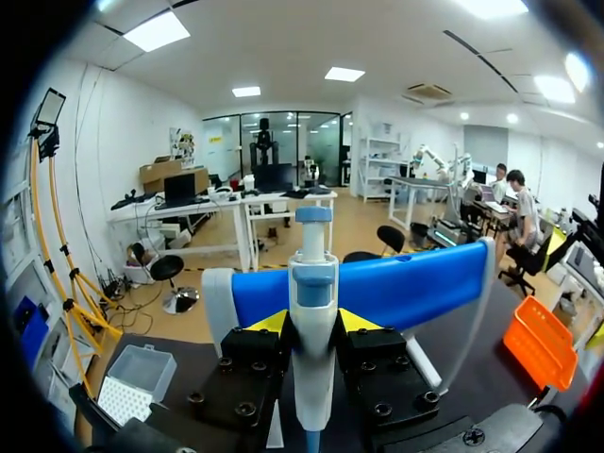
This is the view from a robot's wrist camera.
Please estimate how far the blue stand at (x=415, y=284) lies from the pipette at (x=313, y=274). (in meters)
0.11 metres
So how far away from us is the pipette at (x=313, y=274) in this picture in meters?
0.09 metres
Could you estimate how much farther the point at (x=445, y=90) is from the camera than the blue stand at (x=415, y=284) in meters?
2.14 metres
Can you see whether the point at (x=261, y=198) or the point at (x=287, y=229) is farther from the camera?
the point at (x=287, y=229)
